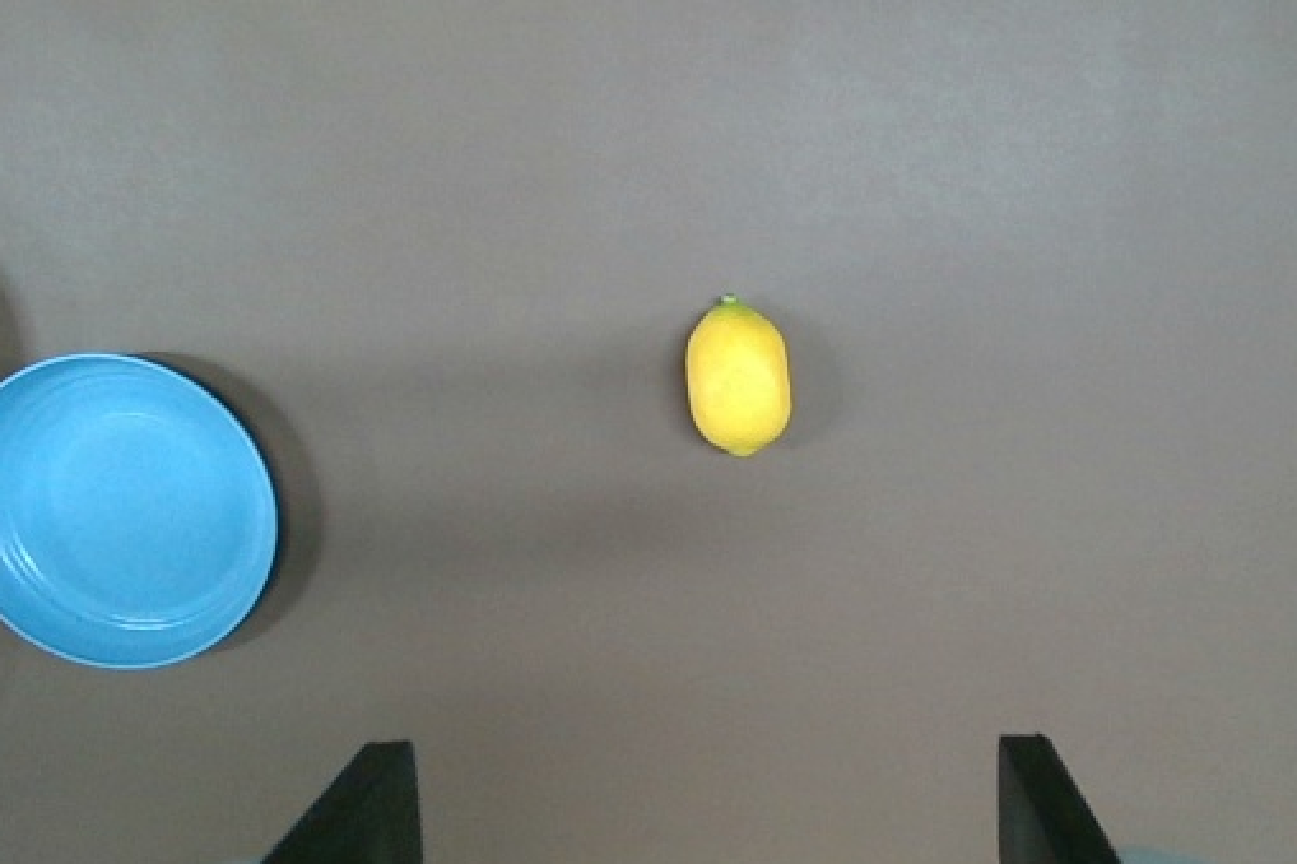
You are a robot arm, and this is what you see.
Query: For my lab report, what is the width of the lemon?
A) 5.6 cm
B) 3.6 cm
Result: A
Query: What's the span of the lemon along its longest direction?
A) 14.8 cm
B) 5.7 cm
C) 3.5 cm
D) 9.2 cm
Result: D
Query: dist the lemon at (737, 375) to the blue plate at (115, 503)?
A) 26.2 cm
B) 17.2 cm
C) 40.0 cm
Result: C
